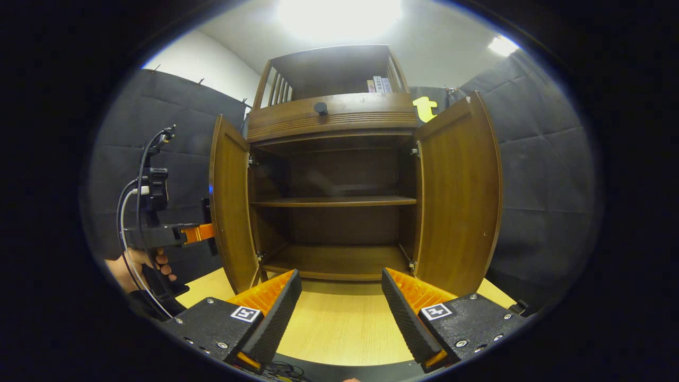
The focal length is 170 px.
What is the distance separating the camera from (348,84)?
0.772m

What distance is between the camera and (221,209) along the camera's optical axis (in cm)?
32.8

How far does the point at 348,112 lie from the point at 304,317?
0.714 meters

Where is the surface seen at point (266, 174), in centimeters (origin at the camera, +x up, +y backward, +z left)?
(8.9, -61.4, 29.1)

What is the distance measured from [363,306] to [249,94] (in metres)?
2.114

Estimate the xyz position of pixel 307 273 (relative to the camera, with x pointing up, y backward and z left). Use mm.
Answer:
(-306, -521, 112)

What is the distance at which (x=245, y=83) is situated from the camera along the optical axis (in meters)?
1.212

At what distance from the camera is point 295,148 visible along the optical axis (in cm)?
61.9

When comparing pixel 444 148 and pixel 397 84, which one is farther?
pixel 397 84

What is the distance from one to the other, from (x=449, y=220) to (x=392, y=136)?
31.4cm

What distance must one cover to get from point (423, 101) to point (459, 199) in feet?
3.944

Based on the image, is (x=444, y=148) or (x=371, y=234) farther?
(x=371, y=234)

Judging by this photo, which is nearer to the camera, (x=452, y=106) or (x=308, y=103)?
(x=452, y=106)

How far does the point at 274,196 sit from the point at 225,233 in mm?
369

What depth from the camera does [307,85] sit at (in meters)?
0.795

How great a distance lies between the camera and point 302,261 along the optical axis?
61.9 centimetres

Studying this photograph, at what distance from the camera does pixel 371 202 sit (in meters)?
0.461

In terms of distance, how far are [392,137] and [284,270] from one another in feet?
2.039

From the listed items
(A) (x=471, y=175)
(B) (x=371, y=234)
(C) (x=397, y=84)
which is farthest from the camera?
(B) (x=371, y=234)

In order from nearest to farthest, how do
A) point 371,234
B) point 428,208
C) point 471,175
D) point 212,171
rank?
point 471,175 → point 212,171 → point 428,208 → point 371,234

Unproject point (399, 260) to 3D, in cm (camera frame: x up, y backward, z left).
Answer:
(-29.7, -60.4, -23.5)

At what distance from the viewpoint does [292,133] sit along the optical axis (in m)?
0.477

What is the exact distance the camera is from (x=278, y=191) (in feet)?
2.387
